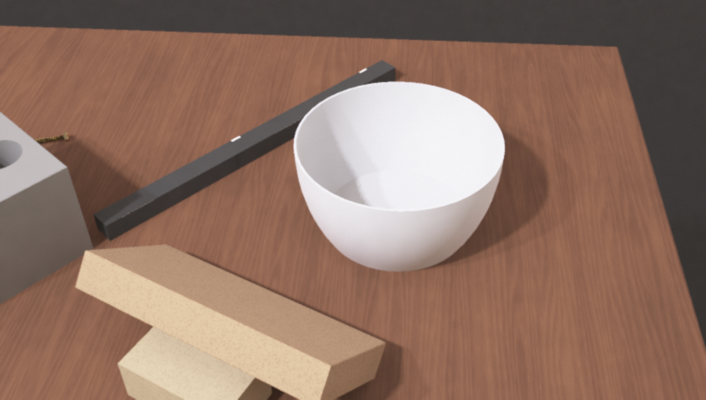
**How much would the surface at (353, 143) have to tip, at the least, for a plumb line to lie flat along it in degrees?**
17 degrees.

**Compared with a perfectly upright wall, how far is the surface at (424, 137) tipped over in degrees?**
17 degrees.

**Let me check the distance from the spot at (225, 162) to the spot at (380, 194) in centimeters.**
12 cm.

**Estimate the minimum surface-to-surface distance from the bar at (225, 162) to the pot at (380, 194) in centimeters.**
6 cm.

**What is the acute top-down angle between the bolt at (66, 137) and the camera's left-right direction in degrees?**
15 degrees.

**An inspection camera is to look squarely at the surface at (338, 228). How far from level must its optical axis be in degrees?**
11 degrees.

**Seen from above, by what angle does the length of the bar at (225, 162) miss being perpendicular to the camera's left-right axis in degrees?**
47 degrees.

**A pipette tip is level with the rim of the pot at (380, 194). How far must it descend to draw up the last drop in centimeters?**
7 cm.

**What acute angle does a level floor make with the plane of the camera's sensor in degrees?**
48 degrees.

